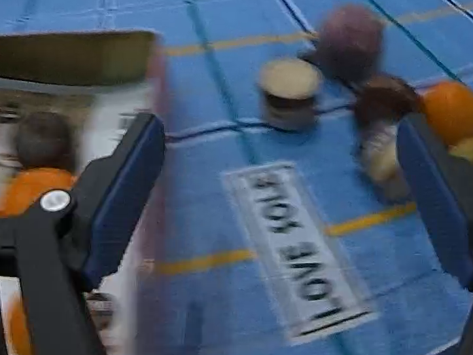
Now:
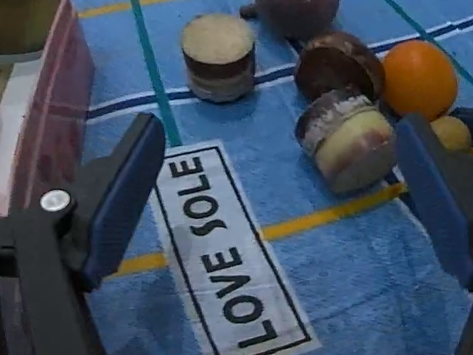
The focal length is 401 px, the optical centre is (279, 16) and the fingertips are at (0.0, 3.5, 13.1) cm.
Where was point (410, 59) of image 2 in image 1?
[445, 97]
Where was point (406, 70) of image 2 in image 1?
[442, 105]
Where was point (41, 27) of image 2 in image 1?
[126, 64]
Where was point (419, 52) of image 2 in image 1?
[452, 91]
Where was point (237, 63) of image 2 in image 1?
[309, 99]
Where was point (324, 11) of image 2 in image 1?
[372, 57]
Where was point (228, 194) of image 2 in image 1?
[300, 201]
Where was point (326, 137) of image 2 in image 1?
[376, 155]
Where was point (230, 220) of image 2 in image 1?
[302, 221]
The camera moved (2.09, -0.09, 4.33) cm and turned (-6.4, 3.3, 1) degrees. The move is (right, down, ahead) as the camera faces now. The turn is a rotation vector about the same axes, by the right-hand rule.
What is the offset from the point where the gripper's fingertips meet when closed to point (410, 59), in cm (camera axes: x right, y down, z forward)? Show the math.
In image 1: (445, 97)
Lens distortion: too large to triangulate
Depth ≈ 17.5 cm
Right of the camera ≈ 6.0 cm
Down from the camera ≈ 2.0 cm
From the fingertips = (right, down, depth) - fingertips = (6.0, 2.0, 17.5) - (0.0, 3.5, 13.1) = (6.0, -1.5, 4.4) cm
Is that point where the fingertips would close? no
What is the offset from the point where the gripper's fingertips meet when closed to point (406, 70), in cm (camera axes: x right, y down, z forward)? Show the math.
In image 1: (442, 105)
Lens distortion: too large to triangulate
Depth ≈ 17.3 cm
Right of the camera ≈ 5.7 cm
Down from the camera ≈ 2.4 cm
From the fingertips = (right, down, depth) - fingertips = (5.7, 2.4, 17.3) - (0.0, 3.5, 13.1) = (5.7, -1.1, 4.2) cm
Is that point where the fingertips would close? no
